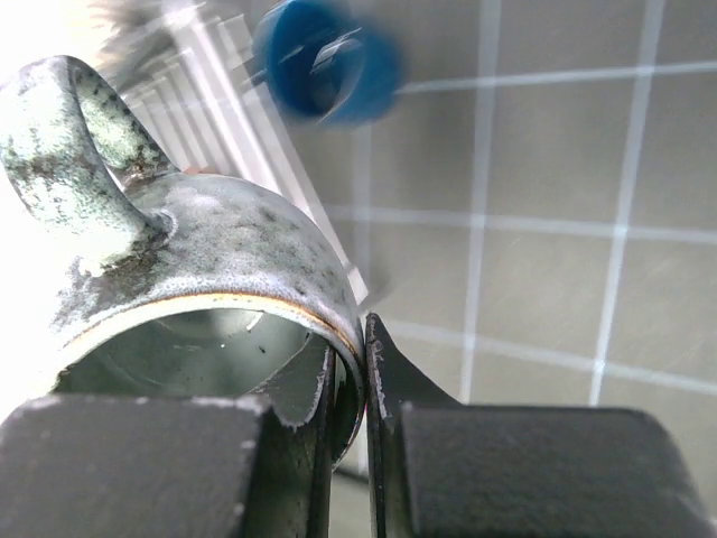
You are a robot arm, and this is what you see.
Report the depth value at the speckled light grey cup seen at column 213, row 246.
10.0 cm

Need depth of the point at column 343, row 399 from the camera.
12.5 cm

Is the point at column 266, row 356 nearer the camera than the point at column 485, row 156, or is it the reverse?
The point at column 266, row 356

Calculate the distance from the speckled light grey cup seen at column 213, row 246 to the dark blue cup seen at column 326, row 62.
31.9 cm

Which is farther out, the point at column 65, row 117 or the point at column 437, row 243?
The point at column 437, row 243

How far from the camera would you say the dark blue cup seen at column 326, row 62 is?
37.0 cm

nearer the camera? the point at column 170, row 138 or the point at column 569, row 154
The point at column 569, row 154

